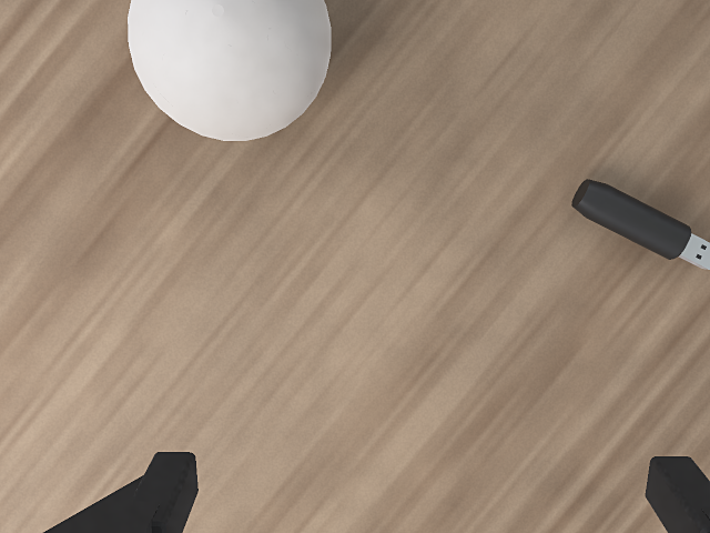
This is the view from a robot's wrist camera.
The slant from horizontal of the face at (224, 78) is 36 deg.
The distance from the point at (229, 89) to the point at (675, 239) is 15.1 cm.
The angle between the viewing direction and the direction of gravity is 6 deg.
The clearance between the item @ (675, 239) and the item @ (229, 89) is 9.2 cm.
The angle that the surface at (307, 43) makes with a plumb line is 39 deg.
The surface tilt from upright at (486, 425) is 90 deg.
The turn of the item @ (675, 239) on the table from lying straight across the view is 26 deg.
